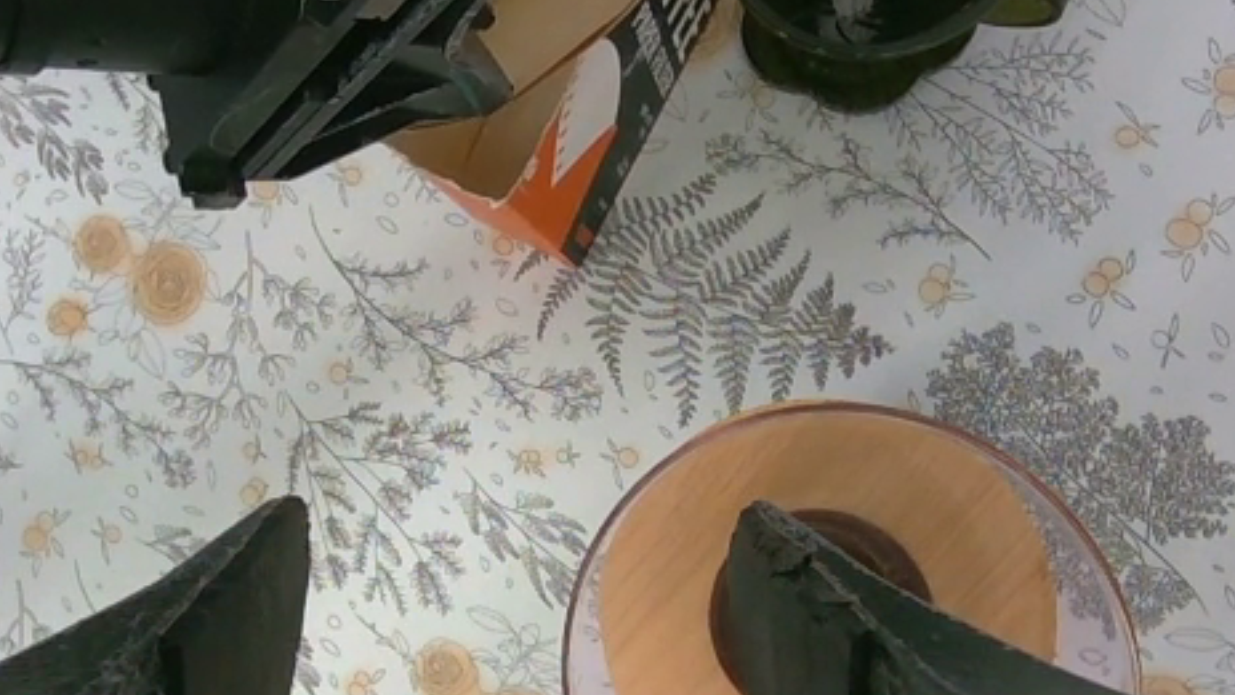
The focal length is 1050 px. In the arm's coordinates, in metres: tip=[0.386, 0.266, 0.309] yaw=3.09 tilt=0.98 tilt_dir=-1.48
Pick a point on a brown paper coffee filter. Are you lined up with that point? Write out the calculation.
Brown paper coffee filter: at (898, 472)
Where the gripper would land if lowered vertically: (626, 506)
Gap right in the image ~ 0.074 m
Gap up in the image ~ 0.009 m
Image right, in the arm's axes = (cos(yaw), sin(yaw)) = (cos(3.09), sin(3.09)) = (-0.999, 0.052)
Image up, in the arm's axes = (-sin(yaw), cos(yaw)) = (-0.052, -0.999)
Move = gap right * image right + gap up * image up = 0.074 * (-0.999, 0.052) + 0.009 * (-0.052, -0.999) = (-0.074, -0.005) m
New position = tip + move = (0.386, 0.266) + (-0.074, -0.005) = (0.312, 0.261) m
Distance to move = sqrt((-0.074)**2 + (-0.005)**2) = 0.074 m
Lined up (within 0.02 m)? 0.074 >= 0.02, so no
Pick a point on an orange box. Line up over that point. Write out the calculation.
Orange box: at (602, 14)
Where the gripper would land if lowered vertically: (626, 506)
Gap right in the image ~ -0.003 m
Gap up in the image ~ 0.142 m
Image right, in the arm's axes = (cos(yaw), sin(yaw)) = (cos(3.09), sin(3.09)) = (-0.999, 0.052)
Image up, in the arm's axes = (-sin(yaw), cos(yaw)) = (-0.052, -0.999)
Move = gap right * image right + gap up * image up = -0.003 * (-0.999, 0.052) + 0.142 * (-0.052, -0.999) = (-0.004, -0.142) m
New position = tip + move = (0.386, 0.266) + (-0.004, -0.142) = (0.382, 0.124) m
Distance to move = sqrt((-0.004)**2 + (-0.142)**2) = 0.142 m
Already lined up (within 0.02 m)? 0.142 >= 0.02, so no
